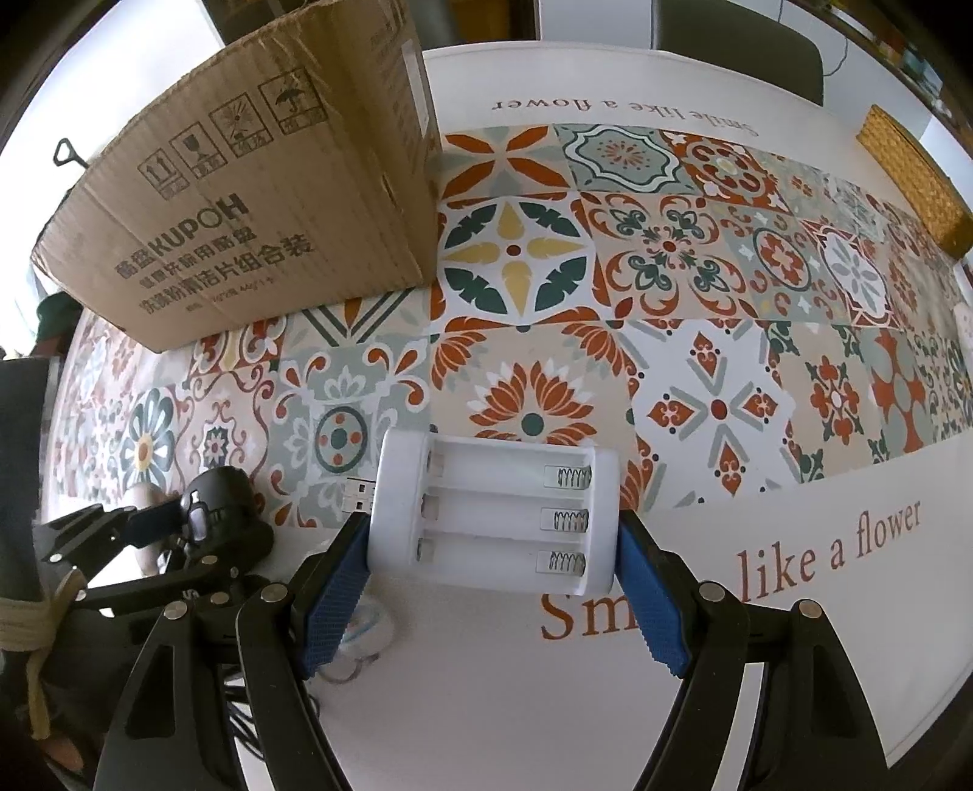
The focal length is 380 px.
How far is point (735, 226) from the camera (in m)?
0.186
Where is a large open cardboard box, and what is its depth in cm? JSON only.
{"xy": [261, 213], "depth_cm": 11.7}
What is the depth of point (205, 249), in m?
0.125
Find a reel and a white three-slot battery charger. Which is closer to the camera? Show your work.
Reel: at (220, 493), depth ≈ 14.3 cm
White three-slot battery charger: at (492, 511), depth ≈ 11.1 cm
Comparison: 11.1 < 14.3
Answer: white three-slot battery charger
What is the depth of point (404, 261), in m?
0.164
